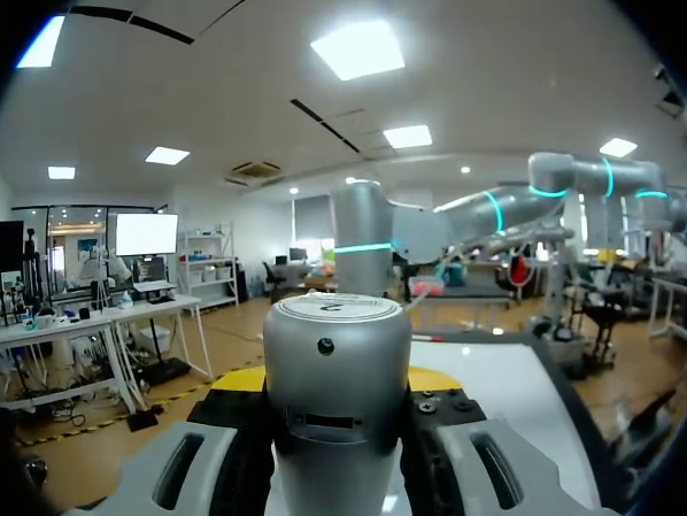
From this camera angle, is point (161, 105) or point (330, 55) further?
point (161, 105)

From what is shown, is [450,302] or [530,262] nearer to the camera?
[450,302]

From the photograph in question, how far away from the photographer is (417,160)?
12.295ft

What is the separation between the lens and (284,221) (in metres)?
6.014

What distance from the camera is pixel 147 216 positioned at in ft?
5.089

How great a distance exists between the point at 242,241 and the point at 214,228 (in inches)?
30.42

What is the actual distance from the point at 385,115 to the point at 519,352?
9.145 feet

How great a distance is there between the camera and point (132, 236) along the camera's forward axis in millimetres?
1440

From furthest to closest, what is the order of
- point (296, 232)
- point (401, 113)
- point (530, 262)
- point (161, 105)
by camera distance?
point (296, 232)
point (530, 262)
point (401, 113)
point (161, 105)

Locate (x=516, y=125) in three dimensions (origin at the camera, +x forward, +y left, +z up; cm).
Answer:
(225.8, -228.6, 176.5)

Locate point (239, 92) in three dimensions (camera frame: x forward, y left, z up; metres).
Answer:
(1.788, 0.991, 1.601)

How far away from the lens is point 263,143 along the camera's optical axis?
302.1 centimetres

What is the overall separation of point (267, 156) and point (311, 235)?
2.451 meters

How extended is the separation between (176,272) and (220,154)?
242.8cm

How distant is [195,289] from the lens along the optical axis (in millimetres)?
4034

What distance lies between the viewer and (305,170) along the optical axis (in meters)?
4.420

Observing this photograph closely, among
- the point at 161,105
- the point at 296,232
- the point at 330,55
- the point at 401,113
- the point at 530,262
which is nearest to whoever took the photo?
the point at 330,55

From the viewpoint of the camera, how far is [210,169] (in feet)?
11.837

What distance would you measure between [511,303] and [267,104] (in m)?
4.732

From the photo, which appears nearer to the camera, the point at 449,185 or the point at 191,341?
the point at 191,341

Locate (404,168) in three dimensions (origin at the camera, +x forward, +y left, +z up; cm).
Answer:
(415.2, -112.4, 164.3)

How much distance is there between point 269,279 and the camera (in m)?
5.373

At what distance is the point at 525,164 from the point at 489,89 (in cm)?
244.0
